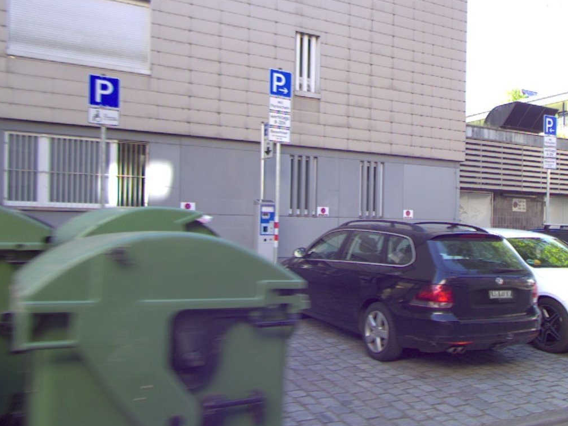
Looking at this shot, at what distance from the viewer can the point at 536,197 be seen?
17.4m

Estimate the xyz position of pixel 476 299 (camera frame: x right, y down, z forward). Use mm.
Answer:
(1957, 843, 5458)

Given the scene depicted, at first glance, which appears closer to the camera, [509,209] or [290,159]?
[290,159]

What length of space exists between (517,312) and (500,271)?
43 cm

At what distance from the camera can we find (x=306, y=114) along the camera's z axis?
1302 cm

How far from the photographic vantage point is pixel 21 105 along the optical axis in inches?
426

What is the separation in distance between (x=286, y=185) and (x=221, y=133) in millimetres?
1875

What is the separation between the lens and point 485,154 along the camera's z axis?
50.6ft

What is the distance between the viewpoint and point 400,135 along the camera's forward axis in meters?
14.0

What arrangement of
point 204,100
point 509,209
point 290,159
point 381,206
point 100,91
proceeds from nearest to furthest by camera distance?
1. point 100,91
2. point 204,100
3. point 290,159
4. point 381,206
5. point 509,209

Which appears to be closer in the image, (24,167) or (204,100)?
(24,167)

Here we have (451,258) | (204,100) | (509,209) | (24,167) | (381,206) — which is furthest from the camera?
(509,209)

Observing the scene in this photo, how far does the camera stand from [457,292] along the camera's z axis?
541cm

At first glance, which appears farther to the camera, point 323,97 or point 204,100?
point 323,97

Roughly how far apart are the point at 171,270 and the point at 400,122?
12687 mm

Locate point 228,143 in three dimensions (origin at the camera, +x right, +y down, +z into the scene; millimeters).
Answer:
(-1153, -1443, 12432)

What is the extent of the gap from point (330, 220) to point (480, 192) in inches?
230

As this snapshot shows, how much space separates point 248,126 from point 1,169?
4.71 m

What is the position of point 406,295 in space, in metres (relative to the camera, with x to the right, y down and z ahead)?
(1.25, 0.80, 5.55)

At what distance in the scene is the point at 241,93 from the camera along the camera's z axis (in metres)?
12.4

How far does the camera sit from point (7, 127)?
430 inches

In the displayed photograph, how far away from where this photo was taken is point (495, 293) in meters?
5.49

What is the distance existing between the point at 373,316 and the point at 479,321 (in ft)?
3.78
